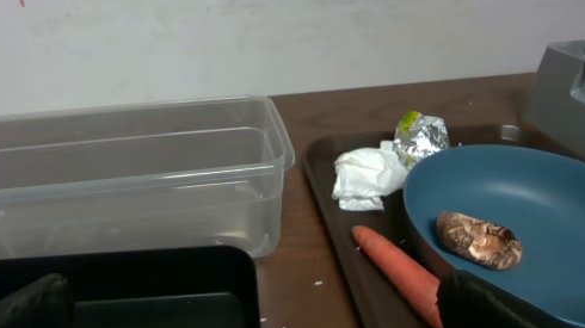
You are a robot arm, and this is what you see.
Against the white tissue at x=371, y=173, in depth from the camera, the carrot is closer.
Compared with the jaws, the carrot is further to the right in the image.
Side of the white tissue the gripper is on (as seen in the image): left
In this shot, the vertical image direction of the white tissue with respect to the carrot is up.
